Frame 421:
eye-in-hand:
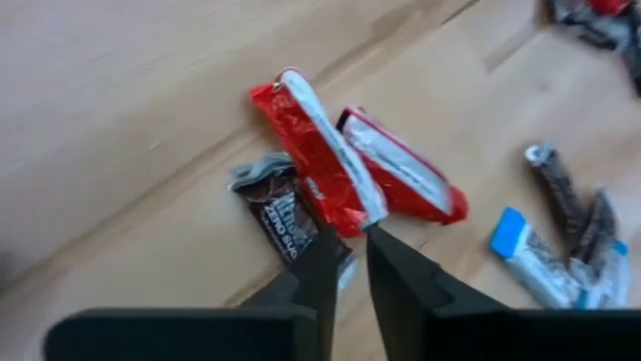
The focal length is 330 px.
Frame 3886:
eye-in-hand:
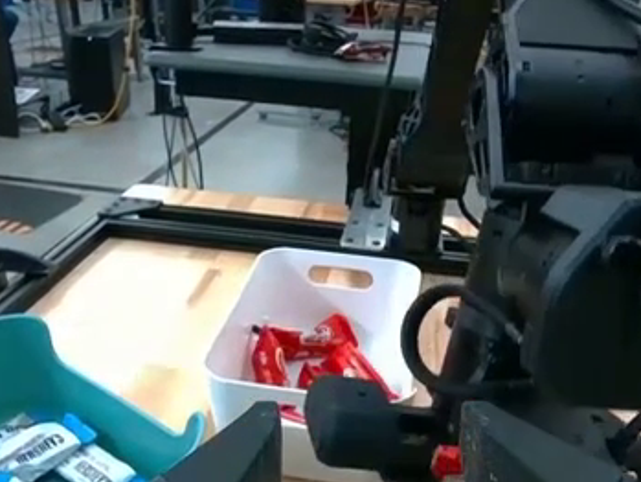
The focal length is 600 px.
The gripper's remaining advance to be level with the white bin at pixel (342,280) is 424 mm.
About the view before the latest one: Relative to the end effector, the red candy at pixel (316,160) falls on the left.
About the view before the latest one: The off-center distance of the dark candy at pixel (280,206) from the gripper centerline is 29 mm to the left.
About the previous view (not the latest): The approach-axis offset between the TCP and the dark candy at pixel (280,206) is 37 mm.
